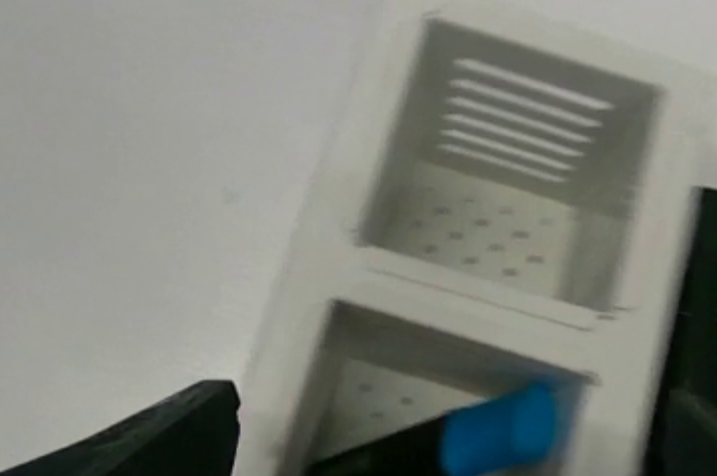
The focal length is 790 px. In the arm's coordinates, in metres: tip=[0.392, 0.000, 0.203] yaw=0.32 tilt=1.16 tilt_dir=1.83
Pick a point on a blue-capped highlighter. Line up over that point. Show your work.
Blue-capped highlighter: at (509, 431)
Going straight down, the gripper lands at: (413, 461)
Offset right in the picture ≈ 0.027 m
Offset up in the picture ≈ 0.007 m
Picture right, in the arm's axes = (cos(yaw), sin(yaw)) = (cos(0.32), sin(0.32)) = (0.949, 0.315)
Picture up, in the arm's axes = (-sin(yaw), cos(yaw)) = (-0.315, 0.949)
Move = offset right × picture right + offset up × picture up = 0.027 × (0.949, 0.315) + 0.007 × (-0.315, 0.949) = (0.023, 0.015) m
New position = tip + move = (0.392, 0.000) + (0.023, 0.015) = (0.415, 0.015) m
Length of the move = √(0.023² + 0.015²) = 0.027 m
Lined up before moving (within 0.02 m)? 0.027 ≥ 0.02, so no
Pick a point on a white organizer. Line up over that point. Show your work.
White organizer: at (491, 241)
Going straight down, the gripper lands at: (413, 461)
Offset right in the picture ≈ 0.033 m
Offset up in the picture ≈ 0.097 m
Picture right, in the arm's axes = (cos(yaw), sin(yaw)) = (cos(0.32), sin(0.32)) = (0.949, 0.315)
Picture up, in the arm's axes = (-sin(yaw), cos(yaw)) = (-0.315, 0.949)
Move = offset right × picture right + offset up × picture up = 0.033 × (0.949, 0.315) + 0.097 × (-0.315, 0.949) = (0.001, 0.102) m
New position = tip + move = (0.392, 0.000) + (0.001, 0.102) = (0.393, 0.102) m
Length of the move = √(0.001² + 0.102²) = 0.102 m
Lined up before moving (within 0.02 m)? 0.102 ≥ 0.02, so no
